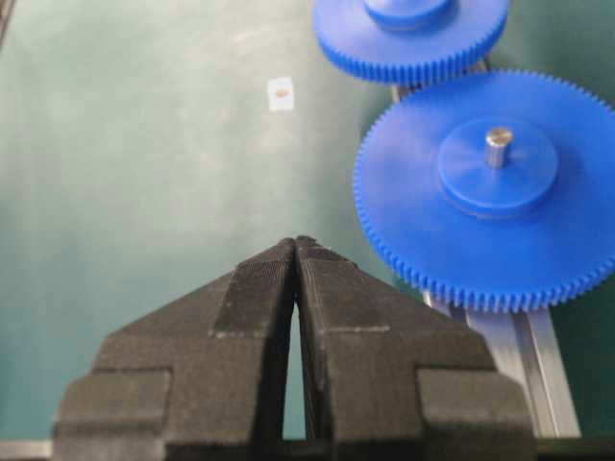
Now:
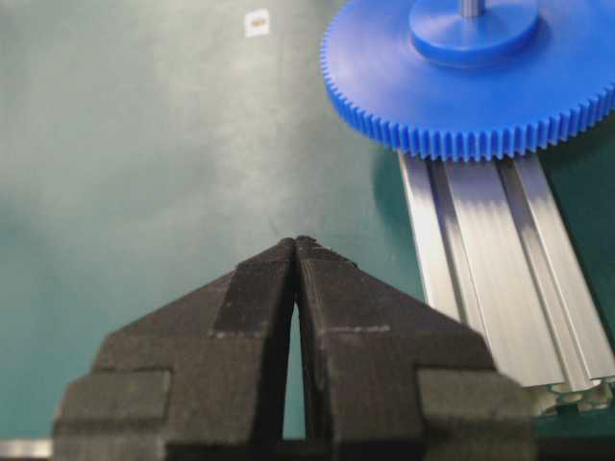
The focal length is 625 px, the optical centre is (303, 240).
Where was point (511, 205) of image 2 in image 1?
[520, 347]
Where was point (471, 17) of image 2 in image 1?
[495, 168]
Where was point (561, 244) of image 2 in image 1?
[562, 397]
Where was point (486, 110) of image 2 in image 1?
[505, 270]
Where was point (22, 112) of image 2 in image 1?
[51, 174]
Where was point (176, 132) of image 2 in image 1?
[206, 215]
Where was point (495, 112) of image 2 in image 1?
[513, 274]
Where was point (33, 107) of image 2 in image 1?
[61, 168]
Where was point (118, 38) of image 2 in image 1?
[142, 95]
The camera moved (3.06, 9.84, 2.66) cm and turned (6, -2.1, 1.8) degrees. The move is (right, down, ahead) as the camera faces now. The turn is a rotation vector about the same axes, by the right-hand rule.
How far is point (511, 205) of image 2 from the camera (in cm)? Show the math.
In image 1: (520, 347)
Lens distortion: small
With the camera's turn undone = (520, 347) rotated by (-6, 2.1, -1.8) degrees = (556, 410)
Shift in y = 410 − 205 = 205 px
Pixels from centre = 410 − 240 = 170 px
Depth = (focal length × move down − pixels from centre × move ahead) ÷ shift = (625 × 9.84 − 170 × 2.66) ÷ 205 = (6150 − 452.2) ÷ 205 = 5697.8 ÷ 205 = 27.8 cm
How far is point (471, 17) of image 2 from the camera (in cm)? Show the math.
In image 1: (495, 168)
Lens distortion: small
With the camera's turn undone = (495, 168) rotated by (-6, 2.1, -1.8) degrees = (518, 227)
Shift in y = 227 − 17 = 210 px
Pixels from centre = 227 − 240 = -13 px
Depth = (focal length × move down − pixels from centre × move ahead) ÷ shift = (625 × 9.84 − (-13) × 2.66) ÷ 210 = (6150 − (-34.58)) ÷ 210 = 6184.58 ÷ 210 = 29.5 cm
